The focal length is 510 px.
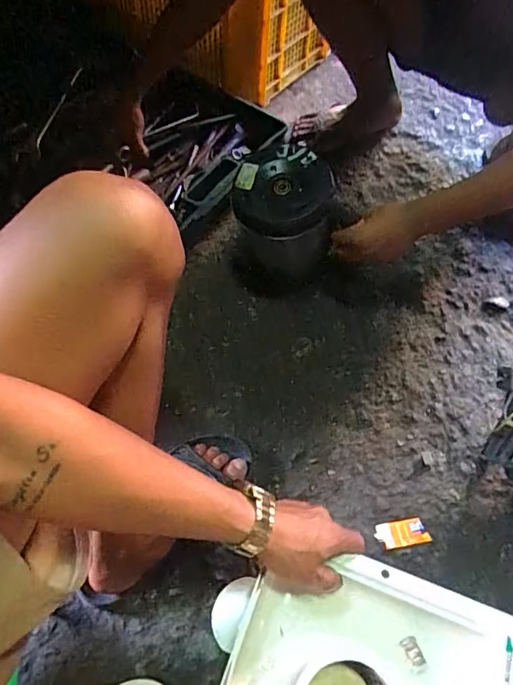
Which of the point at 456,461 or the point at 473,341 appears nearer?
the point at 456,461

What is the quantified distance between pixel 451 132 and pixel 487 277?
41.0 centimetres

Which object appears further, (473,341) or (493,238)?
(493,238)

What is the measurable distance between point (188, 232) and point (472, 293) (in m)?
0.531

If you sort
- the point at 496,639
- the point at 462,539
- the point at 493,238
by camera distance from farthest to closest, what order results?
the point at 493,238 > the point at 462,539 > the point at 496,639

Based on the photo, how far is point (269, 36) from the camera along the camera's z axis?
0.831 meters

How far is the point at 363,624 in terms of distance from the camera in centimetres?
53.1

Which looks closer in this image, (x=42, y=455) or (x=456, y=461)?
(x=42, y=455)

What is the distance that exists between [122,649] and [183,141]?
2.877ft

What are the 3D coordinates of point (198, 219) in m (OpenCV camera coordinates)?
(-0.104, -0.220, 0.910)

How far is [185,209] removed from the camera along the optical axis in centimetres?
91.0

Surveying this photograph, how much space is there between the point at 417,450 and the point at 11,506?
23.46 inches

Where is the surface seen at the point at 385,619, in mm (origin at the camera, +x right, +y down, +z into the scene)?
(135, 289, 531)

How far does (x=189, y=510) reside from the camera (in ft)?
1.334

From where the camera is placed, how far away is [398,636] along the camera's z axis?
1.718ft

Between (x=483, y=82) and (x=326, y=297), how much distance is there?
0.587 metres

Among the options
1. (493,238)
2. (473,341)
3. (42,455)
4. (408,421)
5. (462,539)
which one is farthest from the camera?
(493,238)

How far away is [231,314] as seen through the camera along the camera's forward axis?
2.807 feet

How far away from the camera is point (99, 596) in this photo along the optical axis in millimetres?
617

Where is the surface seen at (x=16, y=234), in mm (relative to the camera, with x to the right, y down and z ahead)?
(-174, -79, 369)

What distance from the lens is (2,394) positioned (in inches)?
12.81

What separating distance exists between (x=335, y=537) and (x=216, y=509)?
0.467 ft

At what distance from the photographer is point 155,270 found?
38.0 centimetres
